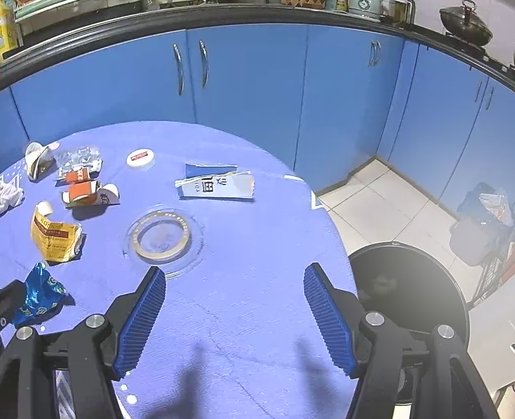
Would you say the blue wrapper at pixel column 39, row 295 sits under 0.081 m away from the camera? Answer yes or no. No
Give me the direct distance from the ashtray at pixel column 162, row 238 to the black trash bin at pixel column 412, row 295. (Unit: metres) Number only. 0.378
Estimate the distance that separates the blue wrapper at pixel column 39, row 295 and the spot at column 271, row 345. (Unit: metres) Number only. 0.195
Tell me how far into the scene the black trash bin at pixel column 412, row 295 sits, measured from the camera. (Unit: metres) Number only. 0.354
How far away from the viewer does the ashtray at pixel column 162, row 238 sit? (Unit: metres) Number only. 0.240
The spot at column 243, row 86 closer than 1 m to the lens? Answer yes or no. Yes
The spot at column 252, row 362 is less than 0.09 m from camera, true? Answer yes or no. No
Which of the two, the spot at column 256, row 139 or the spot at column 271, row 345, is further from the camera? spot at column 256, row 139
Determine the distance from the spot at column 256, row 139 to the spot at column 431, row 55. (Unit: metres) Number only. 0.962
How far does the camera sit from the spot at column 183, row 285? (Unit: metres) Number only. 0.207
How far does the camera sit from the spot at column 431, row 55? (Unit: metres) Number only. 0.848
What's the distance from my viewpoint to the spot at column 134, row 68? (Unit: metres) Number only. 0.415
